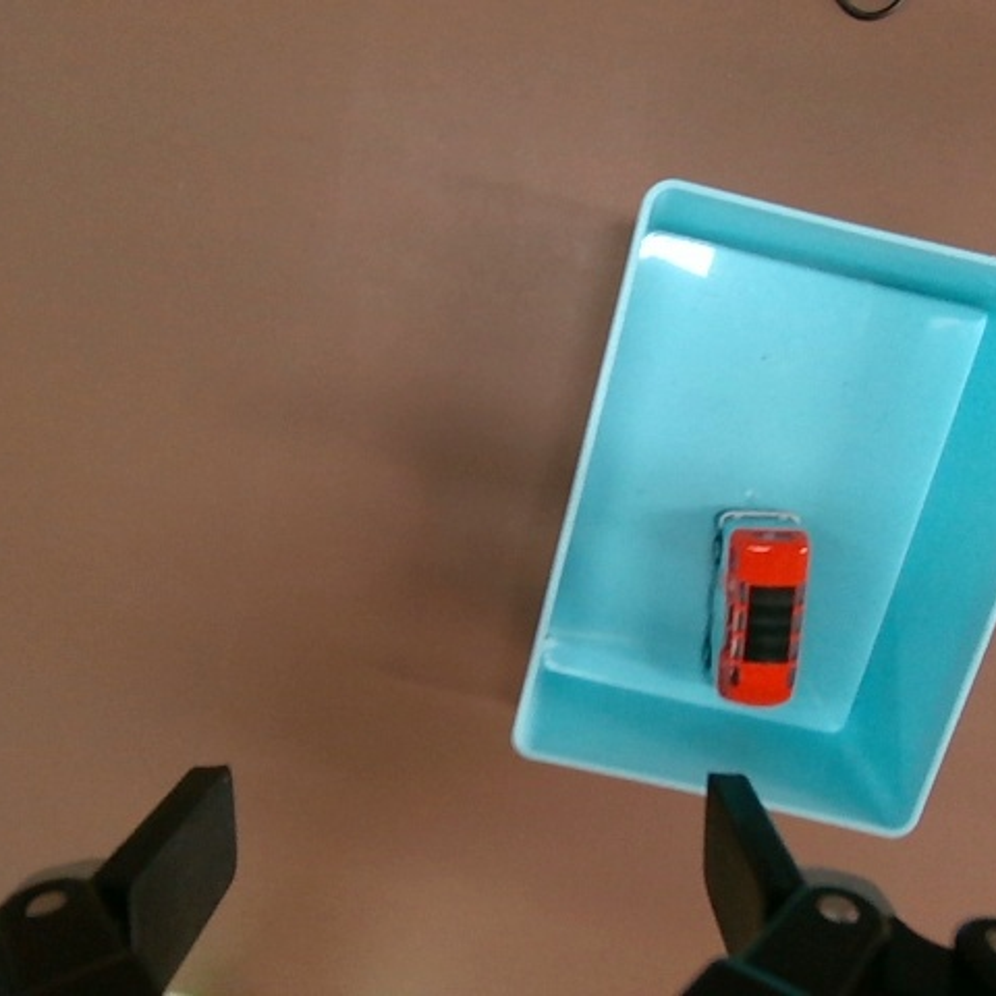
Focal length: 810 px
Prompt: Left of the end effector or right of it, where's the blue box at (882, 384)?
Response: Right.

Prompt: Along the direction of approach, how far does the blue box lie ahead of the tips?
Response: 35.4 cm.

Prompt: Looking at the wrist camera feed, what's the up/down separation between the blue box and the gripper's pointing line?
Response: 9.3 cm up.

